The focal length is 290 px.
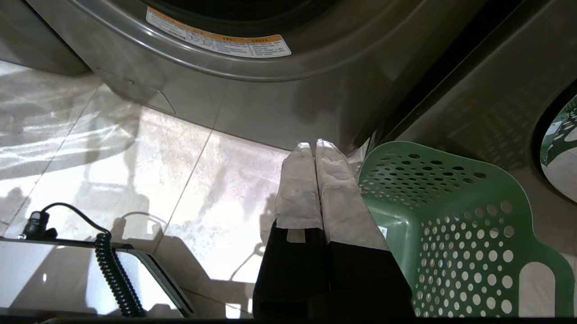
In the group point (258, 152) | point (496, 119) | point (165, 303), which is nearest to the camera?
point (496, 119)

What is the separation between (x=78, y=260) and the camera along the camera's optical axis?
0.426 meters

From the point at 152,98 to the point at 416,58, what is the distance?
0.581m

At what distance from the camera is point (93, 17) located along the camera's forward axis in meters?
0.456

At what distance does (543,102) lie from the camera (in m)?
0.327

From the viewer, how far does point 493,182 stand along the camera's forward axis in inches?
19.27

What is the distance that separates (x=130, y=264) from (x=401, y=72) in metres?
0.495

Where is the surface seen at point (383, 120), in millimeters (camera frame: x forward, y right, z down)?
(549, 174, -80)

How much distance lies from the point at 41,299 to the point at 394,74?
582 millimetres

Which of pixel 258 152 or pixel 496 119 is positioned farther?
pixel 258 152

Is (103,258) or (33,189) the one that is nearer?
(103,258)

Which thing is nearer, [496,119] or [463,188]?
[496,119]

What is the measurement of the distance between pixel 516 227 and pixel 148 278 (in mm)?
585

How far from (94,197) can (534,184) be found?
0.893 metres

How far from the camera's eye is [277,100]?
0.534 meters

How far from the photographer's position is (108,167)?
0.715 m

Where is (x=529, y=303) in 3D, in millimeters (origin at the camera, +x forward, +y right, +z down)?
(701, 578, 339)

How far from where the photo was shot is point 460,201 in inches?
22.52

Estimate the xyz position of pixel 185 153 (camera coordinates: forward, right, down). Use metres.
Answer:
(0.743, -0.265, -0.024)

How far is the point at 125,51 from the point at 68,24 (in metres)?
0.097

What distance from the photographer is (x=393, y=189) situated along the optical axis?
64.4cm

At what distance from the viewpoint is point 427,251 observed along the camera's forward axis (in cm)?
65.3

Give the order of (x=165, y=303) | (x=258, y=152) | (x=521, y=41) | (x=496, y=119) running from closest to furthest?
(x=521, y=41) → (x=496, y=119) → (x=165, y=303) → (x=258, y=152)
